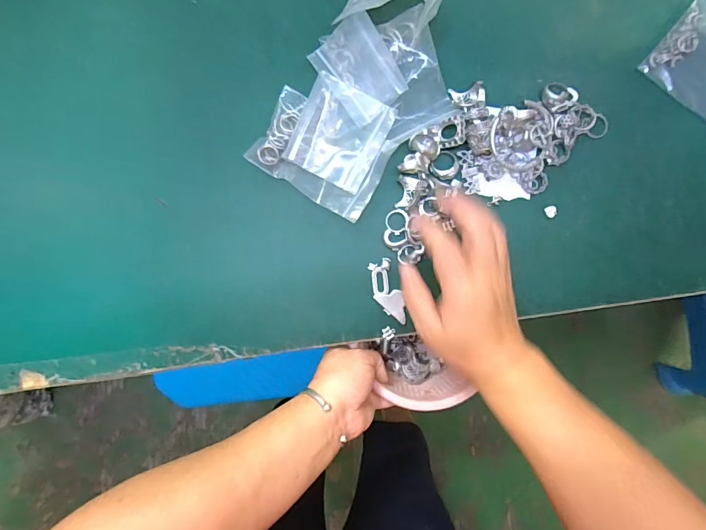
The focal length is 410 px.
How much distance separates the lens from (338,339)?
0.38m

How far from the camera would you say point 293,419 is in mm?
319

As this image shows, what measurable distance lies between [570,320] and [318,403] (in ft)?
3.10

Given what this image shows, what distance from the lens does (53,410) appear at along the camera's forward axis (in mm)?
1122

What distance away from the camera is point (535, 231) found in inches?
14.70

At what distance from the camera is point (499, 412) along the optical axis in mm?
300

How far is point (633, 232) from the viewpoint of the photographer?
366 millimetres

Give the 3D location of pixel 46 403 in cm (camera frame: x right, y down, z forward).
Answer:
(-82.1, 36.9, 110.3)

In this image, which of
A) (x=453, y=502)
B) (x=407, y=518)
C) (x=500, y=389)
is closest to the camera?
(x=500, y=389)

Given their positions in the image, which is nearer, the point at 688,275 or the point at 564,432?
the point at 564,432

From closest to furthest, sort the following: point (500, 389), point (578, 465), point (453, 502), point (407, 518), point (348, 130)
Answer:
point (578, 465) < point (500, 389) < point (348, 130) < point (407, 518) < point (453, 502)

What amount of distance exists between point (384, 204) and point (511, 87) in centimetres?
15.8

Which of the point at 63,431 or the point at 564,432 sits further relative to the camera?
the point at 63,431

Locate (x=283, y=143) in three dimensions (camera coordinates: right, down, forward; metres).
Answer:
(-0.061, -0.107, 0.363)

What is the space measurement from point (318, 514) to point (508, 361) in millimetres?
460

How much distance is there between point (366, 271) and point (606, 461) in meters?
0.22

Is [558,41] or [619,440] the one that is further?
[558,41]

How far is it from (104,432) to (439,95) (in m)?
1.25

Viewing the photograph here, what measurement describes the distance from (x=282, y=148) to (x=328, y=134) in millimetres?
43

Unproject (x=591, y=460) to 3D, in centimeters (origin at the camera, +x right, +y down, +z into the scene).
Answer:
(15.1, 12.4, 26.1)

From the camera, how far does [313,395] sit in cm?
34.3

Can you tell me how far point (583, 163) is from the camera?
365 millimetres

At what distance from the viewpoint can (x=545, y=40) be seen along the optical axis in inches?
14.71
